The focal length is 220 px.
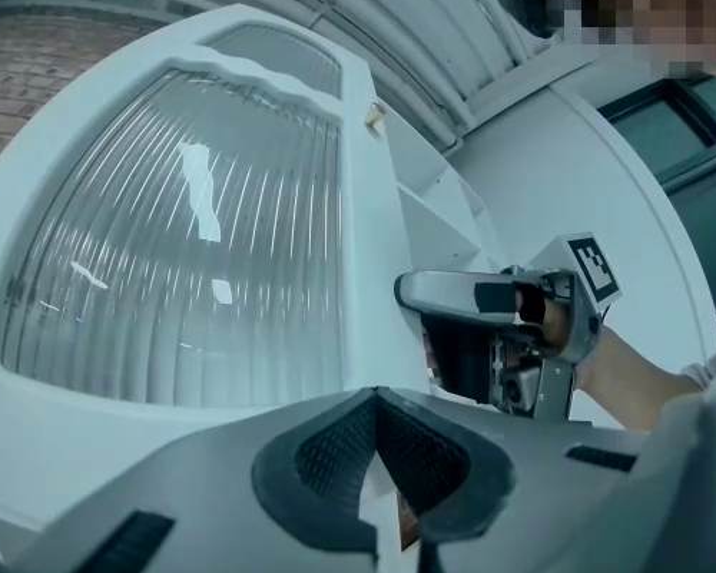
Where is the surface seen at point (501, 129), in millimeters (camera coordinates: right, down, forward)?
(889, -991, 1008)

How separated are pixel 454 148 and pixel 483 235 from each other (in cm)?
76.0

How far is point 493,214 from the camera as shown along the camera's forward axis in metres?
1.01

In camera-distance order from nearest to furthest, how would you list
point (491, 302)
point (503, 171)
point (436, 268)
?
point (491, 302) → point (436, 268) → point (503, 171)

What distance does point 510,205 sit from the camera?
36.94 inches

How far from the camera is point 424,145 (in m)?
0.53

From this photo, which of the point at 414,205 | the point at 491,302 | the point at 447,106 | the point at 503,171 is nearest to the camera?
the point at 491,302

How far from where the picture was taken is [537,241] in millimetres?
813

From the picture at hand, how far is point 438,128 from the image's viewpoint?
983 millimetres

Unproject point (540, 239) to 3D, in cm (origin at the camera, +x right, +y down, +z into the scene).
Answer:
(84.9, -21.9, 80.4)

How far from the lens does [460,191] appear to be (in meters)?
0.56

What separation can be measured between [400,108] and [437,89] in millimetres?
212

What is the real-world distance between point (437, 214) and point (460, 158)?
1.26 metres

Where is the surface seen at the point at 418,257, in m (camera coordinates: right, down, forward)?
(0.146, -0.071, 0.503)

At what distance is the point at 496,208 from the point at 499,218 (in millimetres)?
65

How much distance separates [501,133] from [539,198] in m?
0.55

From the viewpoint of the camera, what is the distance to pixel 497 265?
1.875 feet

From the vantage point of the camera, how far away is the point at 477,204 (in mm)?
736

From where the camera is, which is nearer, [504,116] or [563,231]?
[563,231]

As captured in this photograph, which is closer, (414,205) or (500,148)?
(414,205)

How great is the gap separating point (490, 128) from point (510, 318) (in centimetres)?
161.4

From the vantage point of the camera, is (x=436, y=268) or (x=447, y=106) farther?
(x=447, y=106)

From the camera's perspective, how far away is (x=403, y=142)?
0.52 m
